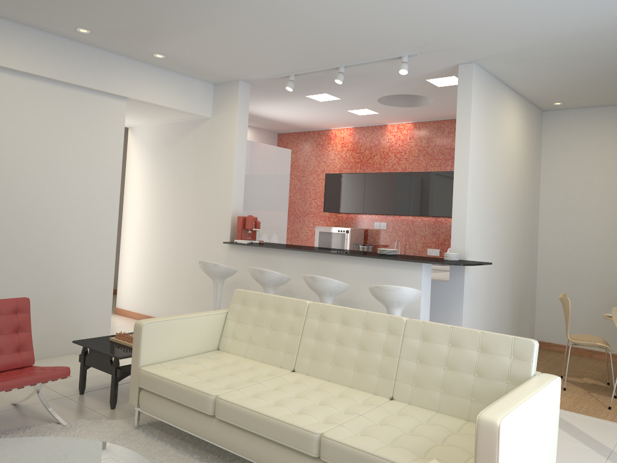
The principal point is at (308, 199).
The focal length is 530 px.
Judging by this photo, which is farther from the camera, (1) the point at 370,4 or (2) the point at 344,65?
(2) the point at 344,65

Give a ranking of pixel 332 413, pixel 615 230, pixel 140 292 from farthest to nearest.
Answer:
1. pixel 140 292
2. pixel 615 230
3. pixel 332 413

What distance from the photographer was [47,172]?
5281 millimetres

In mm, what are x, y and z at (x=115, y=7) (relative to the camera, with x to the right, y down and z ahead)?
(-1606, -1605, 4450)

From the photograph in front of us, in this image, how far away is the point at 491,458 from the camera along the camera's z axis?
2.15 metres

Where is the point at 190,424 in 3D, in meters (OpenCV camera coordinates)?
(-0.73, 1.39, 3.29)

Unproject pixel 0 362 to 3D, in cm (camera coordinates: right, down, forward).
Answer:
(-216, 114, 375)

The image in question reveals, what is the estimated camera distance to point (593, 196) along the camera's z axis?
6820 millimetres

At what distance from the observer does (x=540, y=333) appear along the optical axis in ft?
23.3

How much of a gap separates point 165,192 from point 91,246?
1775mm

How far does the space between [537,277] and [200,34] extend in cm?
532

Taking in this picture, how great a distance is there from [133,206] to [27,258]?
265cm

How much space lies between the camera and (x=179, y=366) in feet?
12.3

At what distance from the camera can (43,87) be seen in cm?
524

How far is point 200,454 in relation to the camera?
11.0ft

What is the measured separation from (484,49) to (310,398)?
3.54 meters

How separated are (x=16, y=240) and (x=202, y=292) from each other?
7.56 ft

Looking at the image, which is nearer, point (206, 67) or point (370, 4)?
point (370, 4)

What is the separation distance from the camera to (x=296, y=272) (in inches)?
227

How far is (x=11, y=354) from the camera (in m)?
3.82

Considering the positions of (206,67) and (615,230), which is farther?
(615,230)

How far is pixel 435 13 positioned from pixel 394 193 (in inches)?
167

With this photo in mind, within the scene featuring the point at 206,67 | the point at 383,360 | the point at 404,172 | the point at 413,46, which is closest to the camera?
the point at 383,360
